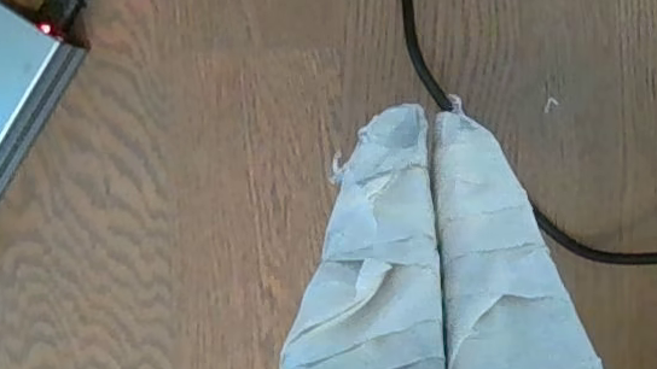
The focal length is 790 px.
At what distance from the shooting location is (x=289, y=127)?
0.583 meters

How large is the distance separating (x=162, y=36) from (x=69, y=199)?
5.60 inches

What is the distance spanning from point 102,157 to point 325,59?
0.184 metres

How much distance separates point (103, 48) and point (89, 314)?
20.2cm

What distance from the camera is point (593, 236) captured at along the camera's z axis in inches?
22.44

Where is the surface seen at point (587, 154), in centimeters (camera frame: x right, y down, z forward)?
(18.9, -2.2, 56.6)

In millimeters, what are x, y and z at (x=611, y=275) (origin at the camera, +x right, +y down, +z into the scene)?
(208, 66, 570)

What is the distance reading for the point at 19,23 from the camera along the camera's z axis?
1.764 feet

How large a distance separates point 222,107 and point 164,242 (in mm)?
111

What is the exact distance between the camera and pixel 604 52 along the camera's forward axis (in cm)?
56.0

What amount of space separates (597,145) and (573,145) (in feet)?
0.057

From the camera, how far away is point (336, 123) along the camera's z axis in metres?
0.579

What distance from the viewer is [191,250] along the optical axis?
59.5 cm

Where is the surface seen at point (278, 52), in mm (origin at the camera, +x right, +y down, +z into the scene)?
(-37, -98, 580)

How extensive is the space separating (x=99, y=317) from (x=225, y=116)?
0.598ft

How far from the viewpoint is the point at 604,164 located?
56.6cm

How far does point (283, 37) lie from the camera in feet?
1.898

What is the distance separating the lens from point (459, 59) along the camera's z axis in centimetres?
56.9
